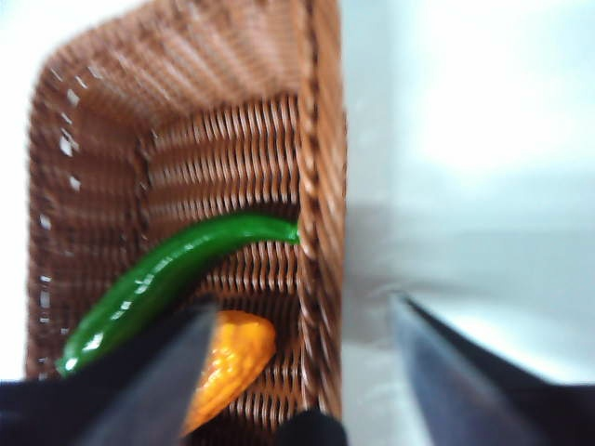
- How far must the end effector travel sideways and vertically to aim directly at the basket @ (186, 140)?
- left by 7.2 cm / up by 2.6 cm
- Should you shift left or right to be lined up with the corn @ (228, 362)?
- left
- Could you estimate how far the green cucumber @ (166, 278) is from the camera?
- 22.0 cm
- side-to-side offset of the green cucumber @ (166, 278) from fingertips
- left by 7.2 cm
